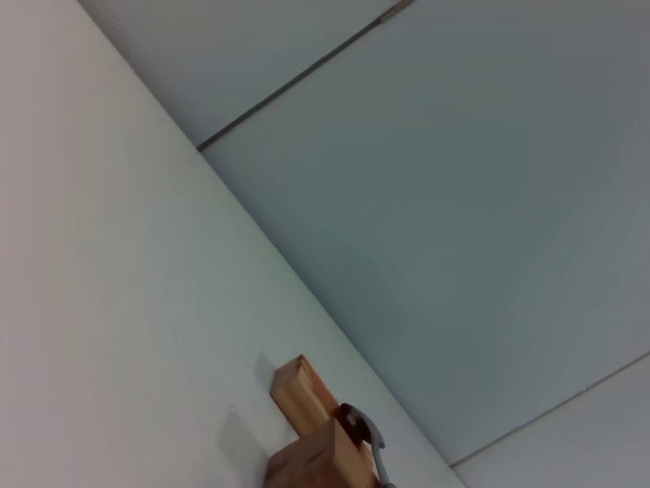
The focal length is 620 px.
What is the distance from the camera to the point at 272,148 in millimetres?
467

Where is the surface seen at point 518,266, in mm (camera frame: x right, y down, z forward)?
(171, 17, 531)

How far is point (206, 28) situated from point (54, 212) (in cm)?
26.8

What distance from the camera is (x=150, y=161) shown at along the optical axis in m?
0.329

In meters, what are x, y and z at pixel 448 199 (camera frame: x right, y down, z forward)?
(0.105, -0.038, 0.498)

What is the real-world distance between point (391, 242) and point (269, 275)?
0.133 m

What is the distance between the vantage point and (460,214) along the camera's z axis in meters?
0.505

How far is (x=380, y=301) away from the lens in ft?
1.740

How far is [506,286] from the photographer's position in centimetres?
53.7

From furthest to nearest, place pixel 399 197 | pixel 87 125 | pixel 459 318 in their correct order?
pixel 459 318 → pixel 399 197 → pixel 87 125

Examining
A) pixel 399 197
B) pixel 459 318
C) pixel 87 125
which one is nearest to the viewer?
pixel 87 125

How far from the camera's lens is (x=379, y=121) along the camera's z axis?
1.533 feet

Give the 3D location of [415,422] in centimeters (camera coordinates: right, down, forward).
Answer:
(9.2, 16.5, 58.4)

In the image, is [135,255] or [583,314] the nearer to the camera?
[135,255]

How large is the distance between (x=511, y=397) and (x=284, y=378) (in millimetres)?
374

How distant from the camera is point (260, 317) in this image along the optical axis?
0.335 meters

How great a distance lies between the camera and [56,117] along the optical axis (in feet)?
0.815

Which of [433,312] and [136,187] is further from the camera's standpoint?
[433,312]

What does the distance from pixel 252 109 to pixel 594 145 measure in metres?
0.269

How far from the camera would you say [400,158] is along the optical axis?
48.0 cm

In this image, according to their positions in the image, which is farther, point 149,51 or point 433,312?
point 433,312

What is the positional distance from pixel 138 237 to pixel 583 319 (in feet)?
1.450

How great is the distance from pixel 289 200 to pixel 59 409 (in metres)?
0.352
